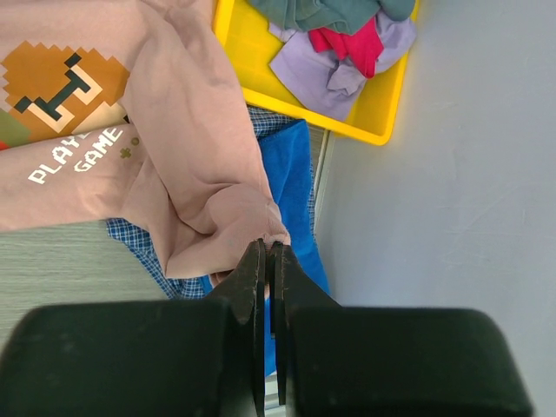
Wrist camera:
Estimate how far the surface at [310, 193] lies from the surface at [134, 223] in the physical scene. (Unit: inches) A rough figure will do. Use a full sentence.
The direct distance between the surface at [134, 223] and the surface at [310, 193] works out to 7 inches.
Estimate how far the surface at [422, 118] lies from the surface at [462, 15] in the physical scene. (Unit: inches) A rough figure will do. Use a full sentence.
The direct distance between the surface at [462, 15] and the surface at [422, 118] works out to 5 inches.
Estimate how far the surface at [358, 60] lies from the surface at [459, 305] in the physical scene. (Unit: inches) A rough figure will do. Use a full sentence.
The direct distance between the surface at [459, 305] and the surface at [358, 60] works out to 11 inches.
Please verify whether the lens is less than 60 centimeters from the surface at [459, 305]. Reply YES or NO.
YES
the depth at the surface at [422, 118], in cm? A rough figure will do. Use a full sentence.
The range from the camera to the surface at [422, 118] is 40 centimeters.
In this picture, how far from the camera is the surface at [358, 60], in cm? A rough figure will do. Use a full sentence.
In camera coordinates, the surface at [358, 60] has a depth of 39 centimeters.
